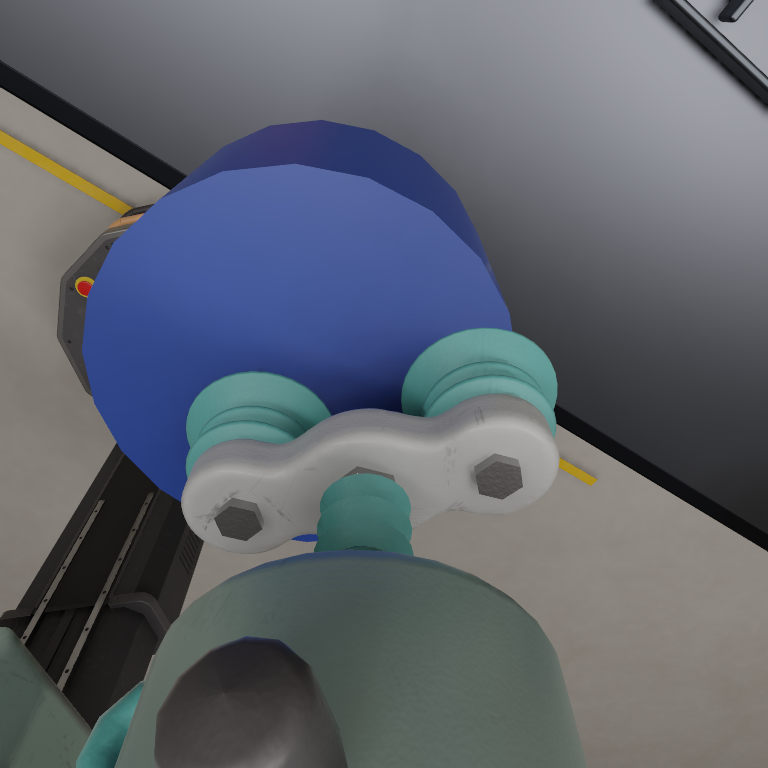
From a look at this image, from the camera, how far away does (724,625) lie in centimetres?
229.2

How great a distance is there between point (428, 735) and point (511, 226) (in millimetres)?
609

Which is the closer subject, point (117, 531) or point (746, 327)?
point (746, 327)

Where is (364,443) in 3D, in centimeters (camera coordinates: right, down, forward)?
(-0.3, 1.0, 10.7)

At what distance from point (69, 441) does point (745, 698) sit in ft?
8.997

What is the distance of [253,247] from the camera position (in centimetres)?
11.5

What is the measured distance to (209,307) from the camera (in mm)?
121

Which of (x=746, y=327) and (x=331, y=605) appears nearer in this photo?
(x=331, y=605)

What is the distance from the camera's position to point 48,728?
557mm

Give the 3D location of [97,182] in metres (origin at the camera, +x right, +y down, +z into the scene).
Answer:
(-0.670, -0.471, 1.453)

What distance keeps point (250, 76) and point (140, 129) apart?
0.115 m

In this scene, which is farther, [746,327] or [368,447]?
[746,327]

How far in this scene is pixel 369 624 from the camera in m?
0.059

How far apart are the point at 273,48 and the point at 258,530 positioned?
1.743 feet

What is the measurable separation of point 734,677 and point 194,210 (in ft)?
9.821

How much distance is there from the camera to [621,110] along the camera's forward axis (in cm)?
56.1

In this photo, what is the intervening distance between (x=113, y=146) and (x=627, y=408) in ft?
2.011

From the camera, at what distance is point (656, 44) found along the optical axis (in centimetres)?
53.4

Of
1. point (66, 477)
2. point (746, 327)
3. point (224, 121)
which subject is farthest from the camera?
point (66, 477)

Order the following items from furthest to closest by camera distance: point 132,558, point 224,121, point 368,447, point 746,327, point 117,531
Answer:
1. point 117,531
2. point 132,558
3. point 746,327
4. point 224,121
5. point 368,447

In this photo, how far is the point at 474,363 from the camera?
119mm

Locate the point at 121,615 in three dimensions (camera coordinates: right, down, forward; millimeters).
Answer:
(-355, 313, 841)

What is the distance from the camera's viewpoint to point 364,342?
4.92 inches
